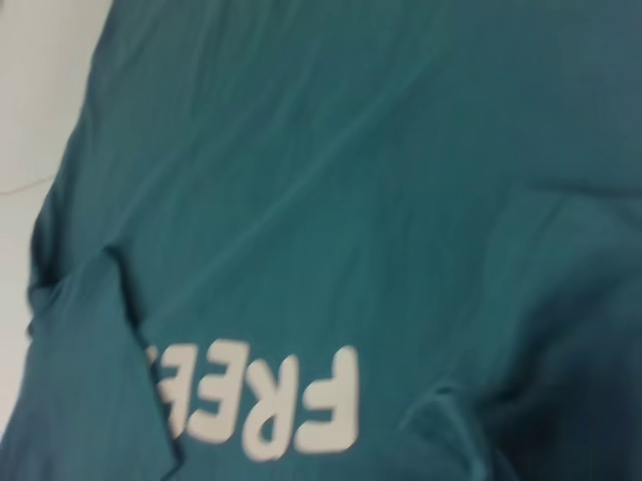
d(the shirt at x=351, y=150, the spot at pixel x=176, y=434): 7.2 inches
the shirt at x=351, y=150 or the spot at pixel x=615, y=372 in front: The spot at pixel x=615, y=372
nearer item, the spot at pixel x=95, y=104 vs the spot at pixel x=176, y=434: The spot at pixel x=176, y=434
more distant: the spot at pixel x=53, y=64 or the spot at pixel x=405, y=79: The spot at pixel x=53, y=64
